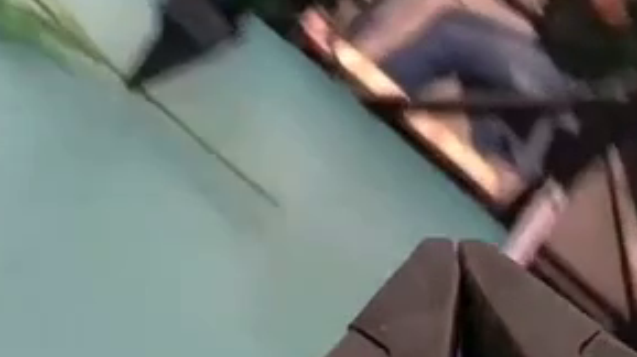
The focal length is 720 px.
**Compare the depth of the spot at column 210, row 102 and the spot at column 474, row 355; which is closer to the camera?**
The spot at column 474, row 355

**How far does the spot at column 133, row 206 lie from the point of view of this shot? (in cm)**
53.9 cm

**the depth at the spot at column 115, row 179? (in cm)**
54.9 cm

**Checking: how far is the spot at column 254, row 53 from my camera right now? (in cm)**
79.5 cm

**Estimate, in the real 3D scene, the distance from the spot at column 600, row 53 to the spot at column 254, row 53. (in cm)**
167.8 cm

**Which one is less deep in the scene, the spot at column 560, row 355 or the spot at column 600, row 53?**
The spot at column 560, row 355

